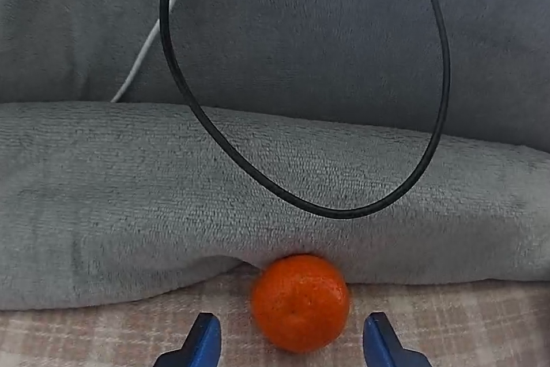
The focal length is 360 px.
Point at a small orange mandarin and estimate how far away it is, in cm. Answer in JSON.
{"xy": [300, 302], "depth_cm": 13.6}
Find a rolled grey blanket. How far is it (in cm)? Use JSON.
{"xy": [69, 204], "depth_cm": 12.8}
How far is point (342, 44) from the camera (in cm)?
14.0
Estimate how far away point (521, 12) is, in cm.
12.7
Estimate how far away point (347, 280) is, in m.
0.174
